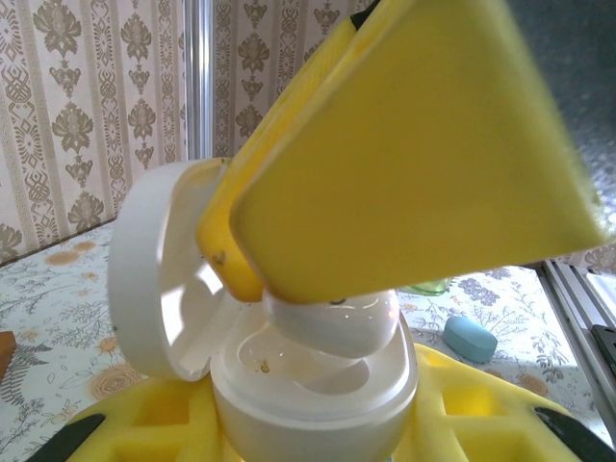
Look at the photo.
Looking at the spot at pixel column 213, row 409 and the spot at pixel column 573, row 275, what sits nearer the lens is the spot at pixel column 213, row 409.
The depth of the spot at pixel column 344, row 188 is 40 mm.
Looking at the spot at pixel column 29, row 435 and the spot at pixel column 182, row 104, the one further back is the spot at pixel column 182, row 104.
